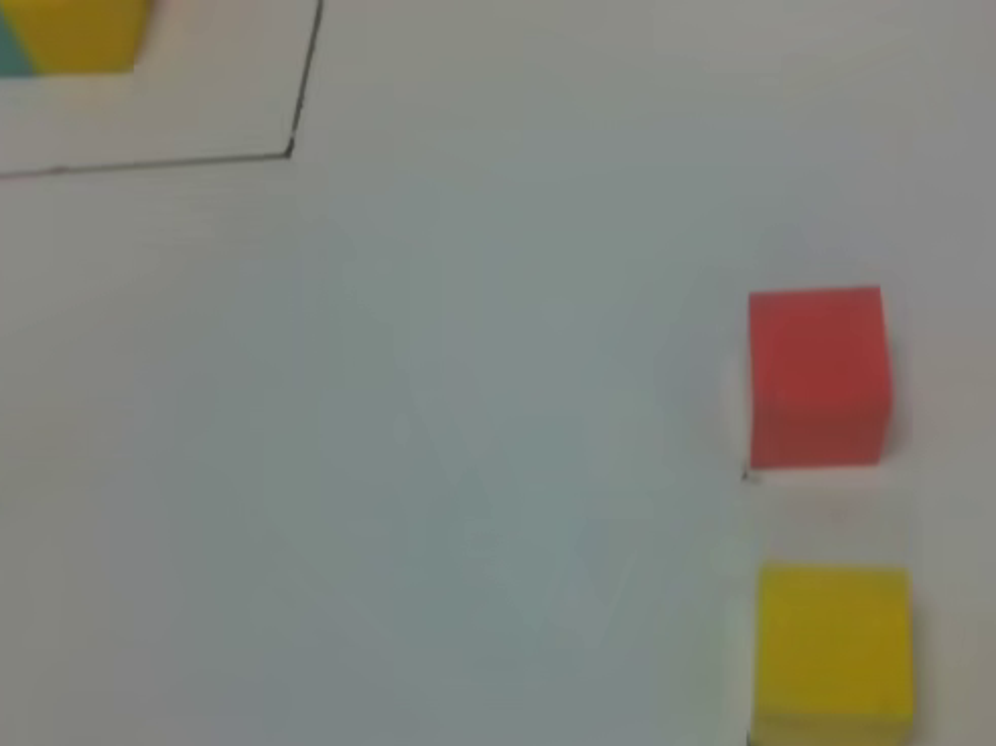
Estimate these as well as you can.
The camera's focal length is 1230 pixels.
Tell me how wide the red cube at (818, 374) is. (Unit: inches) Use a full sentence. The real width of the red cube at (818, 374) is roughly 1.6 inches.
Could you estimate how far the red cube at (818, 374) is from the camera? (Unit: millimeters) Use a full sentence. The range from the camera to the red cube at (818, 374) is 366 millimeters.
